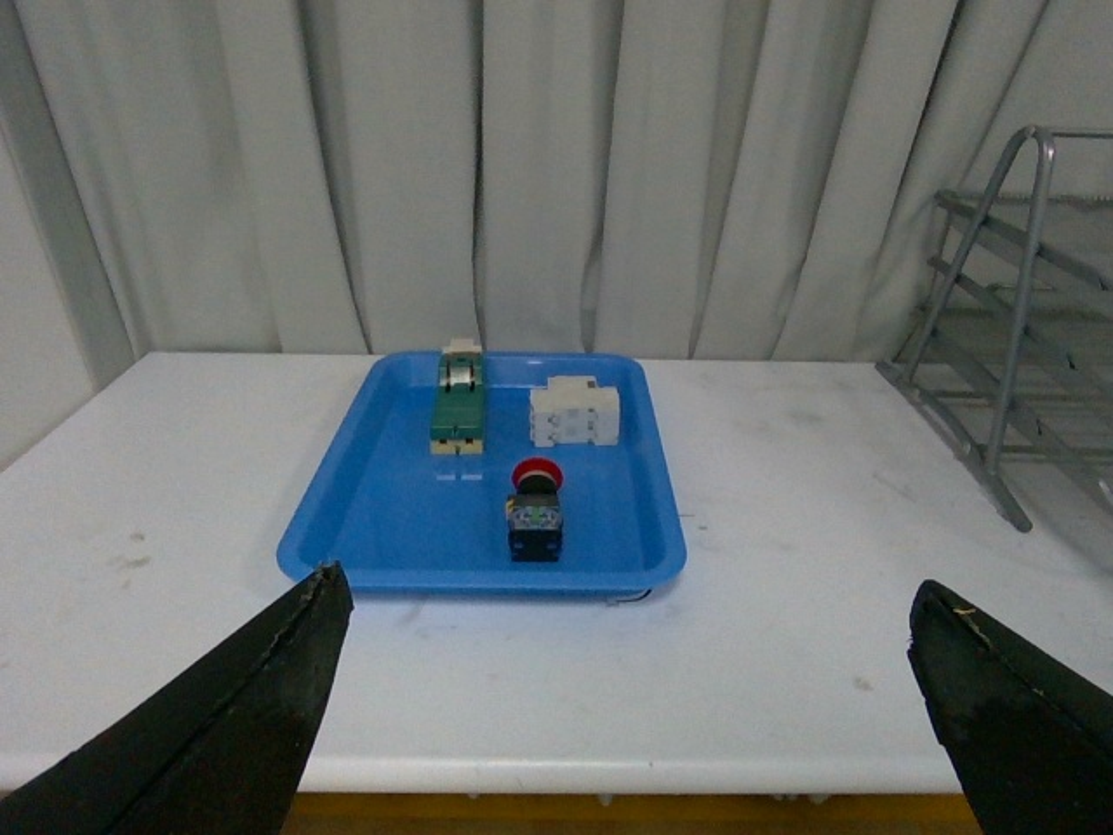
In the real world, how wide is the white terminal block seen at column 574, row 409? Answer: 7.6 centimetres
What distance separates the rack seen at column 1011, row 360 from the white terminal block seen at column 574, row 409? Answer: 34.2 centimetres
